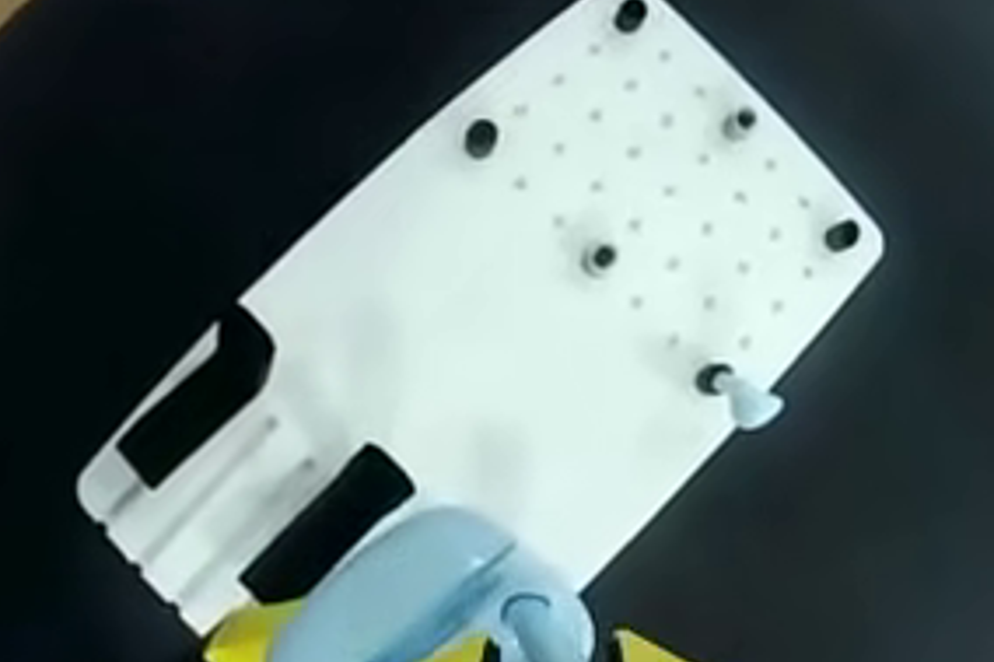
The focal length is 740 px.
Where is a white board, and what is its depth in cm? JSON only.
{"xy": [446, 331], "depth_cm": 25.3}
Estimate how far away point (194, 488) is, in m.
0.233
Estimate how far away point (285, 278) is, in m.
0.243
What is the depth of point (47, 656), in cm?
21.9
